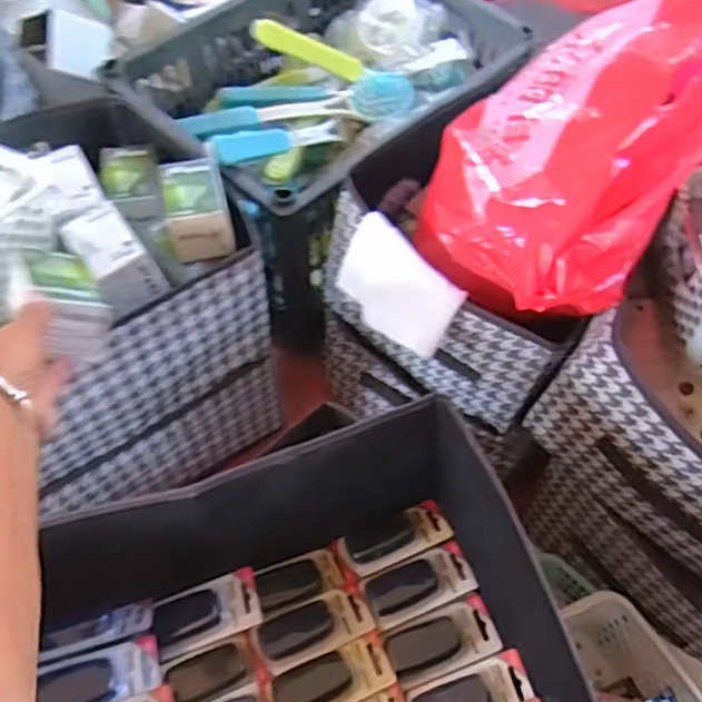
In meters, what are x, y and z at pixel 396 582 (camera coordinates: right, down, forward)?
(0.043, 0.213, 0.602)

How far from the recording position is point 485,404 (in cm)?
70.3

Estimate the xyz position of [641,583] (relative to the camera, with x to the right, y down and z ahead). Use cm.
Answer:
(29.7, 23.8, 64.9)

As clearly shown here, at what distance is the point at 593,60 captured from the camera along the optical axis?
610mm

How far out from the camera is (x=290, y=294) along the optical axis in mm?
930

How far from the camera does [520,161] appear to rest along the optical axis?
0.595 m

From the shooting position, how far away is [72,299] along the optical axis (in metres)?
0.502

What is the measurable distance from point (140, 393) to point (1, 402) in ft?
0.859

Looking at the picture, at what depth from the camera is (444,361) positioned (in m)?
0.703

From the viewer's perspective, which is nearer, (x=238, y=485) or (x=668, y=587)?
(x=238, y=485)

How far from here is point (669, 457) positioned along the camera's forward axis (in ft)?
1.720

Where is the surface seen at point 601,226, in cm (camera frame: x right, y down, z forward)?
(17.6, -8.5, 47.4)

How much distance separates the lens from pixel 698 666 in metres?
0.657

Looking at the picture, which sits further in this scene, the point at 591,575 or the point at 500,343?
the point at 591,575

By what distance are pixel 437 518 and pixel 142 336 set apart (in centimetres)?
31.8

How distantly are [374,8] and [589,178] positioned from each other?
63.8 centimetres

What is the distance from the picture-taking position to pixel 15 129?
85.7cm

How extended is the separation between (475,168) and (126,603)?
19.10 inches

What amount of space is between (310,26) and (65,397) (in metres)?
0.733

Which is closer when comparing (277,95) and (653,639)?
(653,639)

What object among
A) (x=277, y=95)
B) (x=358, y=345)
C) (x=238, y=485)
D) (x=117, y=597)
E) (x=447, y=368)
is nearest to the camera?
(x=238, y=485)

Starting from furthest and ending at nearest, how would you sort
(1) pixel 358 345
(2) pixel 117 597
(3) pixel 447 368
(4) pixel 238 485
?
(1) pixel 358 345 → (3) pixel 447 368 → (2) pixel 117 597 → (4) pixel 238 485

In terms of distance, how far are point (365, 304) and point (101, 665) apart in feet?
1.282
